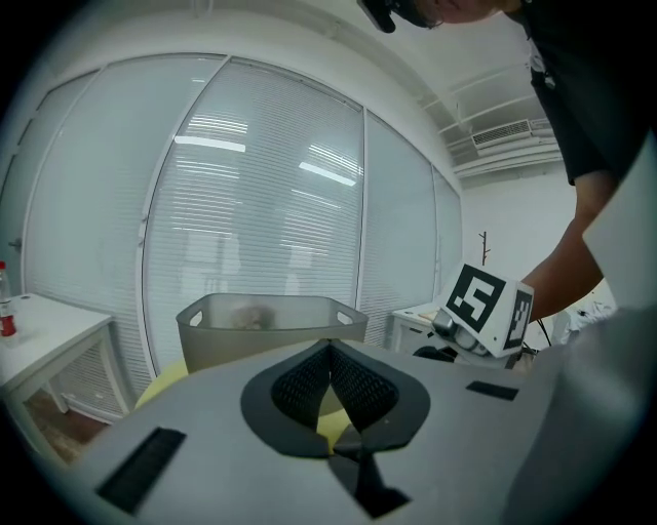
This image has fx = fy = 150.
The distance from the grey basket @ column 272, row 323 to the spot at pixel column 203, row 140 is 862 mm.
The distance from the spot at pixel column 295, row 260 to the spot at pixel column 209, row 321 is 458 mm.
The distance from the spot at pixel column 397, row 235 to the spot at pixel column 413, row 292 is 516 mm.
The distance from the spot at pixel column 439, row 254 to the spot at pixel column 339, row 184 is 1338 mm.
The camera is separated from the spot at pixel column 397, row 235 by 1076 mm.
